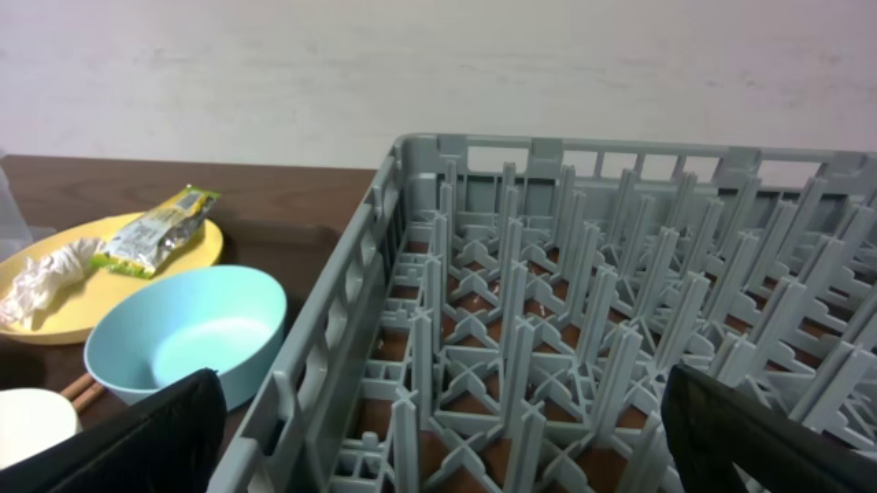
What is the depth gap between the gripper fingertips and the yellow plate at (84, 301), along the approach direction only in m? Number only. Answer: 0.245
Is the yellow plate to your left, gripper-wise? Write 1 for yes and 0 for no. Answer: 1
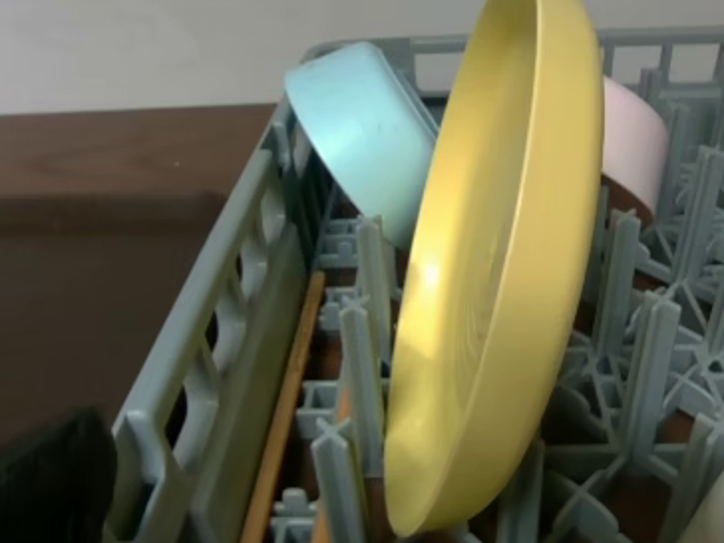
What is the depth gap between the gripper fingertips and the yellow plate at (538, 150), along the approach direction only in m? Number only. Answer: 0.060
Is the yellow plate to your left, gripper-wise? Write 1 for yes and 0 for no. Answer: 0
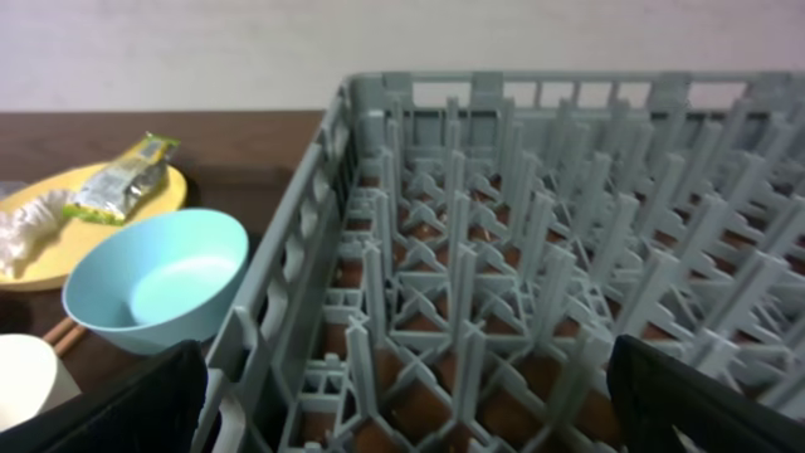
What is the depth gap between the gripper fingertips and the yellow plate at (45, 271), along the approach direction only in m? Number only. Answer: 0.224
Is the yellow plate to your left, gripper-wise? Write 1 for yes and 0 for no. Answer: 1
